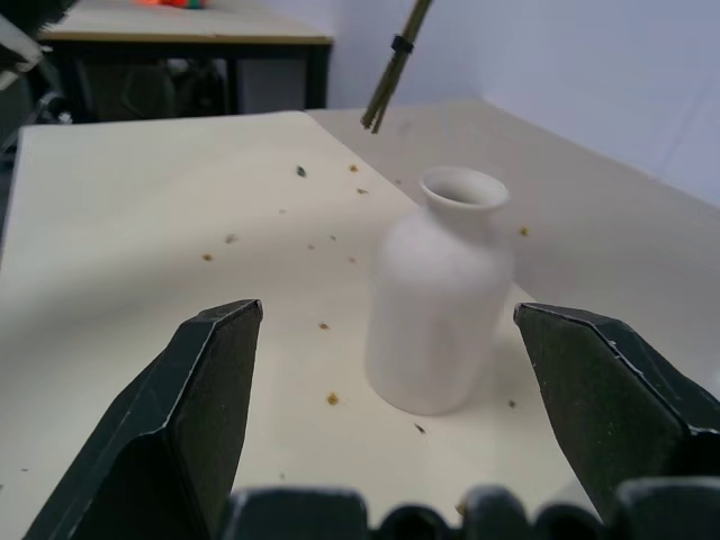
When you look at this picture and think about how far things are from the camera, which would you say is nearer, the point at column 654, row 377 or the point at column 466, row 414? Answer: The point at column 654, row 377
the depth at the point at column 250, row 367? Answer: 0.096 m
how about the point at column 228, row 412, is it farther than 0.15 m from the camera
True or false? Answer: False
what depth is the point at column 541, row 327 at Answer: 0.094 m
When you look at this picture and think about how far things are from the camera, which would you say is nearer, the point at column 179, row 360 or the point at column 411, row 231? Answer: The point at column 179, row 360
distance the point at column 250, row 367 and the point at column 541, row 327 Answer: 0.063 m
